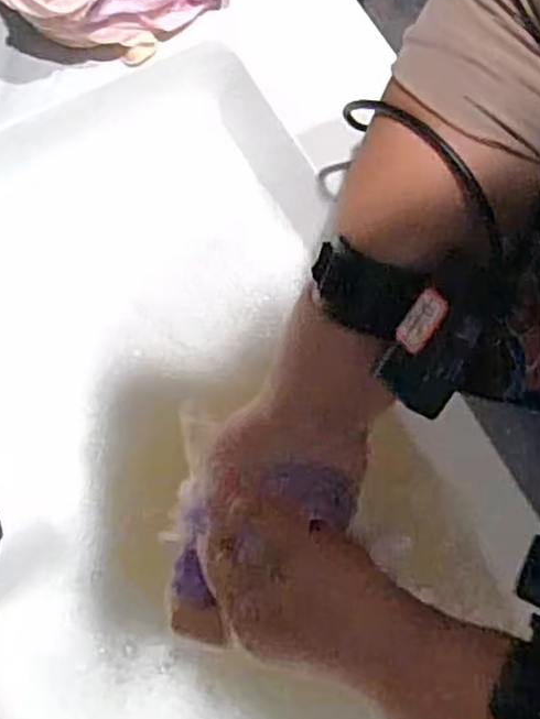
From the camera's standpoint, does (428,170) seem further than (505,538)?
No

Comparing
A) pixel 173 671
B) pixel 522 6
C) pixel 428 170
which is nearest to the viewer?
pixel 522 6

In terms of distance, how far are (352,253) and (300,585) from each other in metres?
0.158

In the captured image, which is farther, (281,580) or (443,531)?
(443,531)

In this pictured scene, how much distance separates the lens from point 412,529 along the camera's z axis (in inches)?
21.25

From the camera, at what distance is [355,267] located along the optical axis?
370 millimetres

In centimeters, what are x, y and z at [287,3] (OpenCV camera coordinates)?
(1.6, -30.5, 61.5)

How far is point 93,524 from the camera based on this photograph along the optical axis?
1.690 ft

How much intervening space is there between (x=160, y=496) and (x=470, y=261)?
10.43 inches

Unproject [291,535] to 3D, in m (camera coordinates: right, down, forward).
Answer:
(0.011, 0.081, 0.404)

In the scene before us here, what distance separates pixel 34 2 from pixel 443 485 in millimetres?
408

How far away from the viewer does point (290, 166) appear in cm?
53.3

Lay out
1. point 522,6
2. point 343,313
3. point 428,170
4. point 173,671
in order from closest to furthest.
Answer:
point 522,6 < point 428,170 < point 343,313 < point 173,671

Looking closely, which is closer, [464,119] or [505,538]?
[464,119]

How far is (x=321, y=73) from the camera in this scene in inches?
24.47

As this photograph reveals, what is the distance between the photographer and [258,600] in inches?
15.48

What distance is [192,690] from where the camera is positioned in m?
0.513

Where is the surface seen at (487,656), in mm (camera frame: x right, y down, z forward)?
(95, 125, 377)

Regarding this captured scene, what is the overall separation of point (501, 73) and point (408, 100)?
4.6 cm

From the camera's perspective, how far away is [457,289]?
0.361 m

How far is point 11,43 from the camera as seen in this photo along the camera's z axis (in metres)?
0.516

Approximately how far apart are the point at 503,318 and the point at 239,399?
0.213 metres

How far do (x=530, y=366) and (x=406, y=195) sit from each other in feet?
0.312
